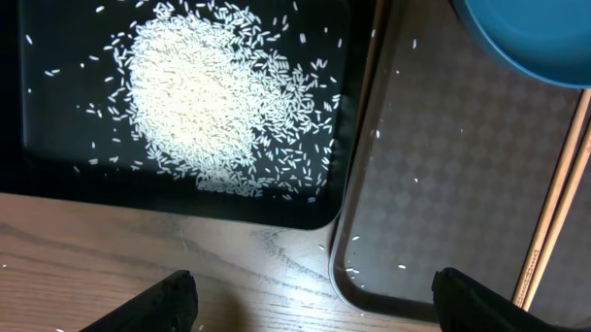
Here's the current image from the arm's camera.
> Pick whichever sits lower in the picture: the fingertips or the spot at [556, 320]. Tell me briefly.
In the picture, the spot at [556, 320] appears lower than the fingertips.
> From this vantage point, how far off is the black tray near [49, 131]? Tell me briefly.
The black tray near [49, 131] lies at roughly 9.9 inches from the camera.
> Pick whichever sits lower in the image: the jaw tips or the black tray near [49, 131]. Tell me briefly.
In the image, the jaw tips appear lower than the black tray near [49, 131].
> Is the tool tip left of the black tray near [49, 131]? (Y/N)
N
